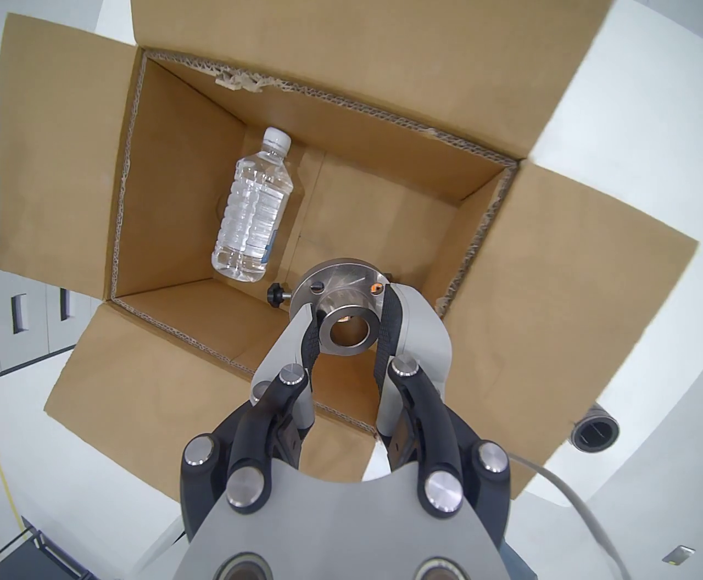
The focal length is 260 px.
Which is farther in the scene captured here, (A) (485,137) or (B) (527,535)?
(B) (527,535)

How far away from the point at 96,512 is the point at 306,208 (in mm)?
2322

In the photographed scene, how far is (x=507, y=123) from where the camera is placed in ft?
0.488

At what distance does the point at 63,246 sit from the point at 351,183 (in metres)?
0.309

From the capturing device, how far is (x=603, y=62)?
25.0cm

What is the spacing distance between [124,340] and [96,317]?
0.142ft

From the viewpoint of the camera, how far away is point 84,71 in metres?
0.196

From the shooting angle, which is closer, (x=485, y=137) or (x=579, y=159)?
(x=485, y=137)

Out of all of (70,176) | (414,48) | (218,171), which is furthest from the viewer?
(218,171)

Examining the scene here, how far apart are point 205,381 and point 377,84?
10.53 inches

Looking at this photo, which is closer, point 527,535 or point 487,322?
point 487,322

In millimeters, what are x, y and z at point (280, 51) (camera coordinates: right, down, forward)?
(-42, -158, 167)

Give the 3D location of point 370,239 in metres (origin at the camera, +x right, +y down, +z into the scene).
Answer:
(0.033, -0.064, 0.349)

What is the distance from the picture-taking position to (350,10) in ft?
0.470

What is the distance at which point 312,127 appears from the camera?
9.96 inches

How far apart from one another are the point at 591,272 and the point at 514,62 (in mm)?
134

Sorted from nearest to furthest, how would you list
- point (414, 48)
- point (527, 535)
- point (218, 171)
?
point (414, 48) < point (218, 171) < point (527, 535)

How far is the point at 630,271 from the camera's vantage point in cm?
15.6

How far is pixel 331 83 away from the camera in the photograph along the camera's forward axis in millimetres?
168

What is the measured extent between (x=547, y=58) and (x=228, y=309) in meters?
0.360

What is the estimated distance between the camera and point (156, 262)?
0.292 m

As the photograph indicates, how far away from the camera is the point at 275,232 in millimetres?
337

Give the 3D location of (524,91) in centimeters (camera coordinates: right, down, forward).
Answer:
(10.0, -11.0, 13.8)
